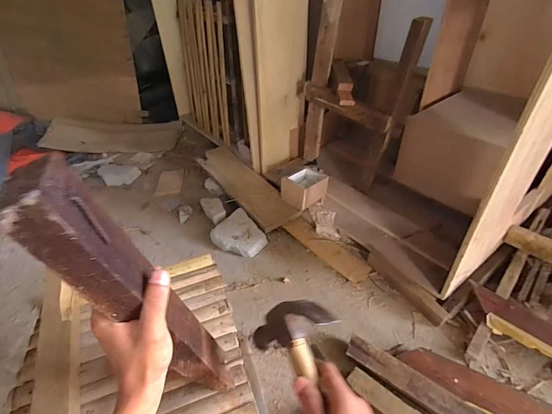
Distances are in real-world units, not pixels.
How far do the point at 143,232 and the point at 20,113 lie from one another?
1728mm

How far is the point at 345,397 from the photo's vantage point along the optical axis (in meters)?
0.339

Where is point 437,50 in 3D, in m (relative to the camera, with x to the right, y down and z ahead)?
(0.571, -0.560, 1.200)

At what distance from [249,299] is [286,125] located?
850mm

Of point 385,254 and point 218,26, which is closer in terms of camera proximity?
point 385,254

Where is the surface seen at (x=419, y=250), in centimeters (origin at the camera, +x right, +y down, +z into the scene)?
(48.2, 15.0, 113.7)

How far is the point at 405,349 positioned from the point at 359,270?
0.290 meters

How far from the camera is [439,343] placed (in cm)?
95.5

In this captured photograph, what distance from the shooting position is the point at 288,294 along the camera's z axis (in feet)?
3.590

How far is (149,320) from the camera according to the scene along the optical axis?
11.19 inches

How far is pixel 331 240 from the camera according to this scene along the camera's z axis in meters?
1.272

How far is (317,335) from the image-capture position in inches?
38.73

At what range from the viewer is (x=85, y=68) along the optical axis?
2.252 meters

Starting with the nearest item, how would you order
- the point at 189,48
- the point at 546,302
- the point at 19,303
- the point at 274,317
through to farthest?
the point at 274,317 < the point at 546,302 < the point at 19,303 < the point at 189,48

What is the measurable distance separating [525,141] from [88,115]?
2.626 meters

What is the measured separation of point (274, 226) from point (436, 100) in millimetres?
812

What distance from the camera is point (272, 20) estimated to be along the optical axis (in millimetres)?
1201

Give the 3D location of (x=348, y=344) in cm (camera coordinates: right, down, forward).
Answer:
(19.9, 38.5, 91.3)

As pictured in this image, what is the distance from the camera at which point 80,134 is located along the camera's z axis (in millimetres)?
2087

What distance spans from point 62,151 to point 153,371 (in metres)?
2.137

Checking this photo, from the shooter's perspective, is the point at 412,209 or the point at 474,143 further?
the point at 412,209

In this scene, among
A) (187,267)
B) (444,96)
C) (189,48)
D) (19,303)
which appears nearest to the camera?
(187,267)

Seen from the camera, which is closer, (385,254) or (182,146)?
(385,254)
